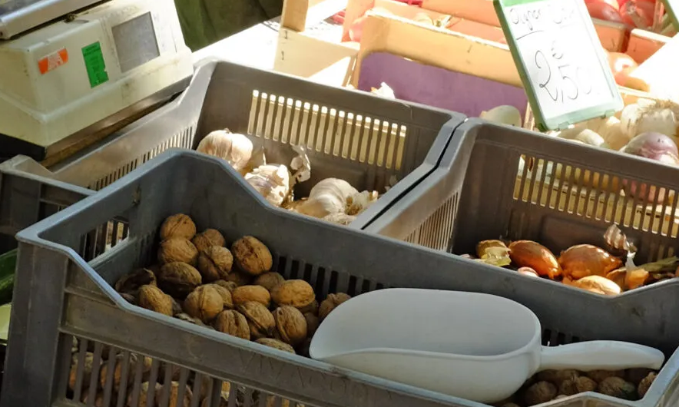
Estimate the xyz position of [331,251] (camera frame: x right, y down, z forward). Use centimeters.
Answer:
(-1, 7, 191)

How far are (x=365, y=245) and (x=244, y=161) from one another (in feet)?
2.24

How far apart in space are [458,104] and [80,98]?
0.95 metres

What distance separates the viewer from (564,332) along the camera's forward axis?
181 cm

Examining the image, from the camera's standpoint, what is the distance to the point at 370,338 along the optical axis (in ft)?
5.56

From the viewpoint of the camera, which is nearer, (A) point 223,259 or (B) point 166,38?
(A) point 223,259

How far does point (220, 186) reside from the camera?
1.98 metres

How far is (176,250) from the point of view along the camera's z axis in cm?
188

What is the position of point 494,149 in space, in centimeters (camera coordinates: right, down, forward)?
(27, -10, 246)

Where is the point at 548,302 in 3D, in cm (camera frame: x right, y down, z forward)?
(27, 13, 182)

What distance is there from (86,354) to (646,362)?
0.66 m

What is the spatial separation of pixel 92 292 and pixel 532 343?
1.71ft

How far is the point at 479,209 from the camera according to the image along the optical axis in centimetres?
249

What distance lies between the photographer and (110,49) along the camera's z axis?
8.08 ft

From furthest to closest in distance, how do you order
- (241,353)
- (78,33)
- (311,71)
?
(311,71)
(78,33)
(241,353)

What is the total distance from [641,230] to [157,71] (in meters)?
0.94

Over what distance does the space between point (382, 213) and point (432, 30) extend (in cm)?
94

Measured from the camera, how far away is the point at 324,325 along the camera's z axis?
1718 millimetres

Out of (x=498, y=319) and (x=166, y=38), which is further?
(x=166, y=38)

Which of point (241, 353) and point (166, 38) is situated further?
point (166, 38)

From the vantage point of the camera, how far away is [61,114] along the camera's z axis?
7.54 feet

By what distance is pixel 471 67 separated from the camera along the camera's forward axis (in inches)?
117

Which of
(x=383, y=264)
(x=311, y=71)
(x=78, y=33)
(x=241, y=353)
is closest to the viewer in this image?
(x=241, y=353)
